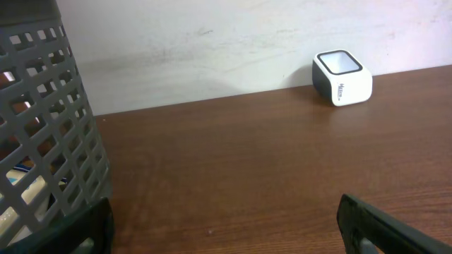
**Along the gripper's pointing direction, would the grey perforated basket seen at (x=49, y=134) lie beyond a 7 centimeters advance? Return JSON.**
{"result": true}

**Give me the side offset to the grey perforated basket seen at (x=49, y=134), measured from the fingertips. [cm] Return JSON. Positive means left.**
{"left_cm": 18.3}

